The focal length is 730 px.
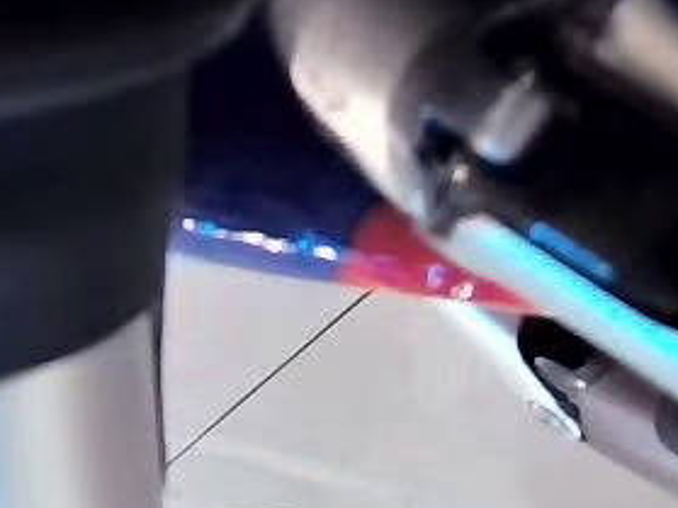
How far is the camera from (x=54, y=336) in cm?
8.2

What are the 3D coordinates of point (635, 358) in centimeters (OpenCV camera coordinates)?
(2.2, 0.8, 5.6)

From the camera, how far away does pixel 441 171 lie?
0.061 metres

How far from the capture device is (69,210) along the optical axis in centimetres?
7.6

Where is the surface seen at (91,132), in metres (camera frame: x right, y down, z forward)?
(-0.024, -0.012, 0.071)

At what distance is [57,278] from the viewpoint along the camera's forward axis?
0.079m

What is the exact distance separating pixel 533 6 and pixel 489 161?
13mm

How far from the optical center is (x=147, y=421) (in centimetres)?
9.6

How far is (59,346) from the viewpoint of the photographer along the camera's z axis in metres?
0.082

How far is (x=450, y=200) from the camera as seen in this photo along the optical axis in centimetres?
6.1

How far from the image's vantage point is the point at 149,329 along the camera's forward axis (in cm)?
9.0

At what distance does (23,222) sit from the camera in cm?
7.4

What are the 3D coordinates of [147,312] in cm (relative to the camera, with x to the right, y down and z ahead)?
(-2.3, 0.7, 8.8)
